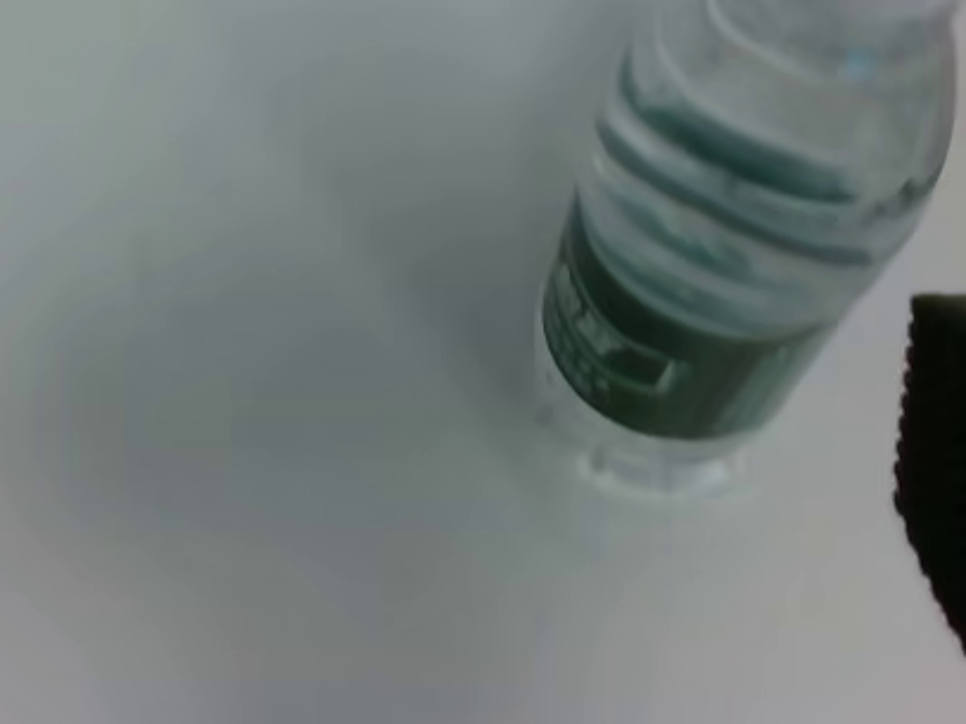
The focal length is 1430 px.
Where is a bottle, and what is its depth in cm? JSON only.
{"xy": [765, 229], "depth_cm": 24.0}
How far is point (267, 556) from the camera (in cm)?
31.7
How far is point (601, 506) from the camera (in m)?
0.329
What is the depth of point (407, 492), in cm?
32.8
